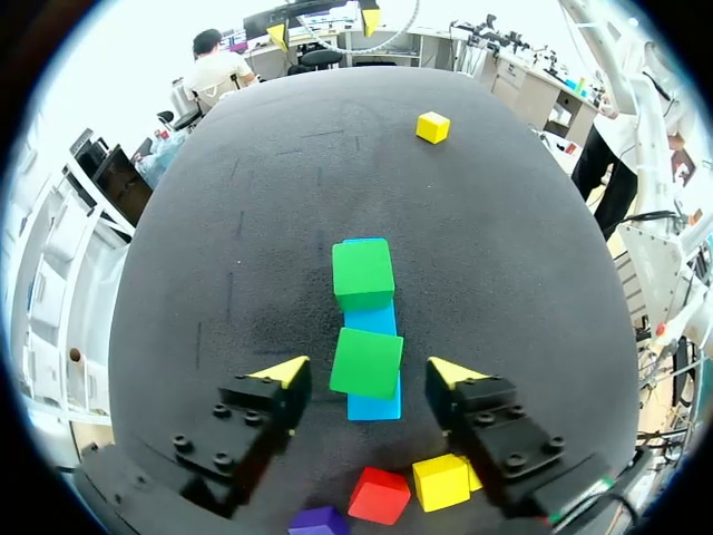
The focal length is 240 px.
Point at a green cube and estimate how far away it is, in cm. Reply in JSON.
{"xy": [368, 359], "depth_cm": 10.1}
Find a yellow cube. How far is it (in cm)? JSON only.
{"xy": [431, 127], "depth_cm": 24.3}
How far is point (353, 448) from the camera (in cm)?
12.9
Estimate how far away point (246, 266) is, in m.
0.189
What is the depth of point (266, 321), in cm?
16.8
